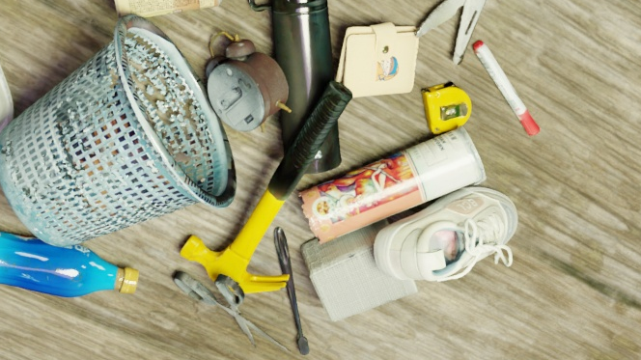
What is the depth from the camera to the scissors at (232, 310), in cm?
109.0
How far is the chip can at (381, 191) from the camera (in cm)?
106.7
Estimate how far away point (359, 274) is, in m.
1.047
